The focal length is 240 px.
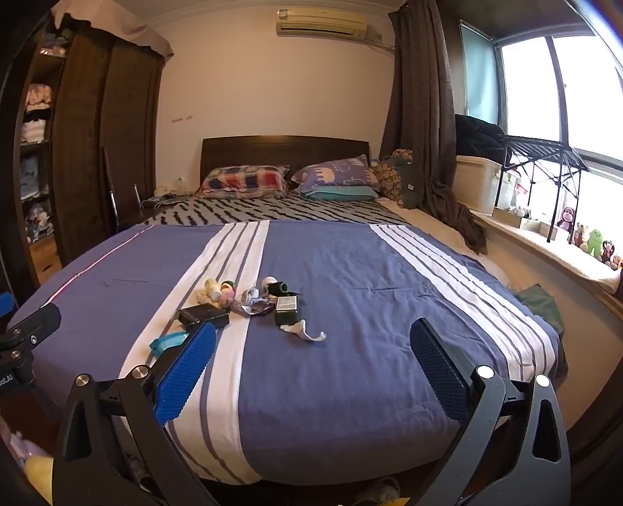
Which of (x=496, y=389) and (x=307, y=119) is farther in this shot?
(x=307, y=119)

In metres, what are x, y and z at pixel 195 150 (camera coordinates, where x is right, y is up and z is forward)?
(-1.063, 0.972, 1.872)

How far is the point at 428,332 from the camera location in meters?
0.09

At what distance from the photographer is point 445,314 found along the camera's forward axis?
0.45 meters

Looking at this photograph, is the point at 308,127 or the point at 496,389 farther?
the point at 308,127

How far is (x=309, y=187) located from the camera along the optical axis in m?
1.64

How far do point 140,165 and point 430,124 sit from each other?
2.34 m

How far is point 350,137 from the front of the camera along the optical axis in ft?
6.37

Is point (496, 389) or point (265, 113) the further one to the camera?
point (265, 113)

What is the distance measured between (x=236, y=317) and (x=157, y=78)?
250.5 centimetres

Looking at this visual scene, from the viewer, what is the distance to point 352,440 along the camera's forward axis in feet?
0.78

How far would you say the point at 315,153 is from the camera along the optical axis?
191.7cm

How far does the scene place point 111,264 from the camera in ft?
1.86

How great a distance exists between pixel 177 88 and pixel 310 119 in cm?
135.8

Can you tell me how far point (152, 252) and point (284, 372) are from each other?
2.137 feet

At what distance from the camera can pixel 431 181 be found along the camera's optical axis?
137.0 cm

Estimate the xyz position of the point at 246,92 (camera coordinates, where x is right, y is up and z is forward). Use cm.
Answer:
(-57.1, 145.5, 171.8)
